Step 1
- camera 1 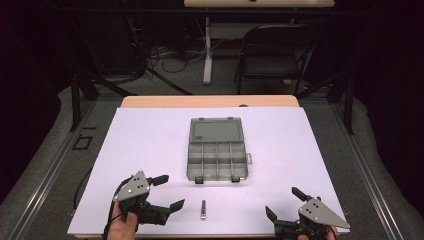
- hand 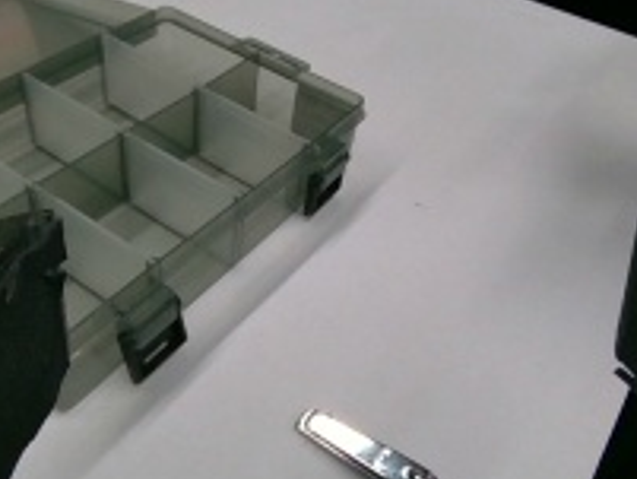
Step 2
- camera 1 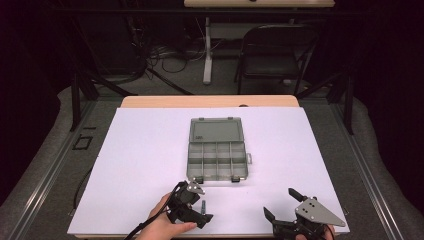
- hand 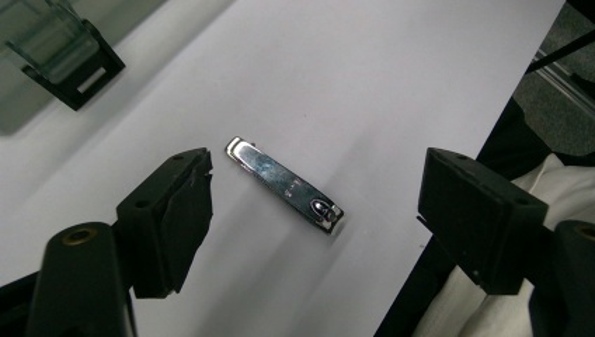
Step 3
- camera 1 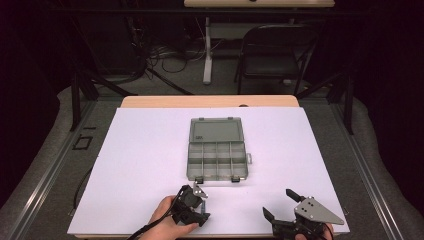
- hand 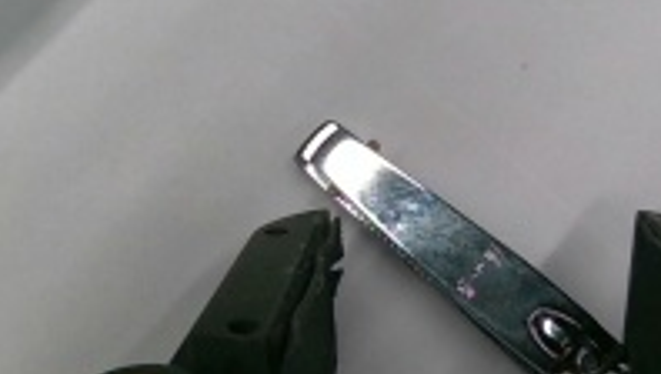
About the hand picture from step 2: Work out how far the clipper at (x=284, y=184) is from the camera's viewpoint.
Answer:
~0.126 metres
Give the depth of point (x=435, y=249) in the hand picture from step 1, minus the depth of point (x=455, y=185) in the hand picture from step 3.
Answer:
0.215 metres
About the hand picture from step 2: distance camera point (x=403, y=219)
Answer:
~0.139 metres
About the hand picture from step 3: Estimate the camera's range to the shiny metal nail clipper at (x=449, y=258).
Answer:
~0.103 metres
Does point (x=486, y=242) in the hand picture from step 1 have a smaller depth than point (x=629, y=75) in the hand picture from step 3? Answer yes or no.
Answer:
No
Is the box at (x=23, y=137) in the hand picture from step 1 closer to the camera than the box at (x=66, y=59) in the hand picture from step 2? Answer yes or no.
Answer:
No
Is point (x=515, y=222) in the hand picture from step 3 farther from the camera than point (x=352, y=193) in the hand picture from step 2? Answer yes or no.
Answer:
No
